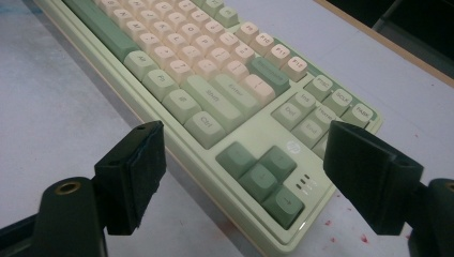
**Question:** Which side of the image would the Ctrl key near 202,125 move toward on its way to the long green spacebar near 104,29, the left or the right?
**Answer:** left

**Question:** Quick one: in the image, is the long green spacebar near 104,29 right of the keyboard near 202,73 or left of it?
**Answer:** left

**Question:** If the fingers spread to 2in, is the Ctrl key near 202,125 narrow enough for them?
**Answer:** yep

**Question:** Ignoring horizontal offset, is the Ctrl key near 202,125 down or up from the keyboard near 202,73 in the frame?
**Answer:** down

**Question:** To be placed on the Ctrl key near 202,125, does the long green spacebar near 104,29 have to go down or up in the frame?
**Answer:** down

